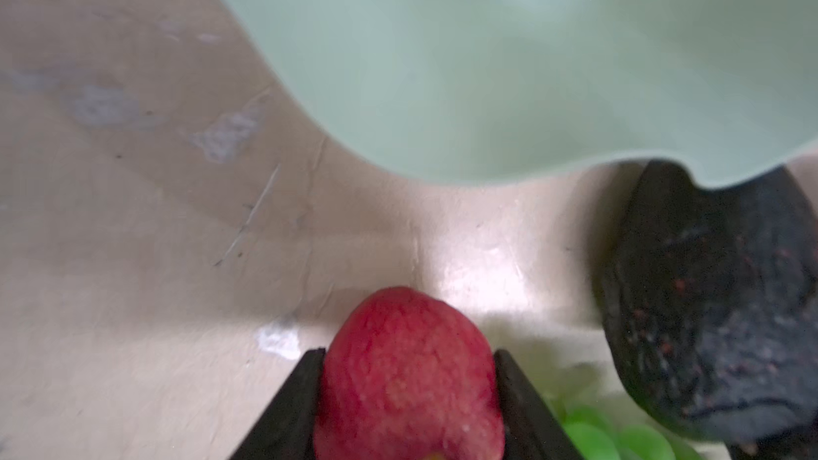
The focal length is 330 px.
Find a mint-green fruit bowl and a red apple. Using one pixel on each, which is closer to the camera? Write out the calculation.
Mint-green fruit bowl: pixel (632, 2), depth ~ 10.3 cm
Red apple: pixel (409, 424), depth ~ 7.1 cm
Depths: 7.1 < 10.3
Answer: red apple
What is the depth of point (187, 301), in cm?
11.7
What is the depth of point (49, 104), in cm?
10.1
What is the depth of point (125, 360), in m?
0.117
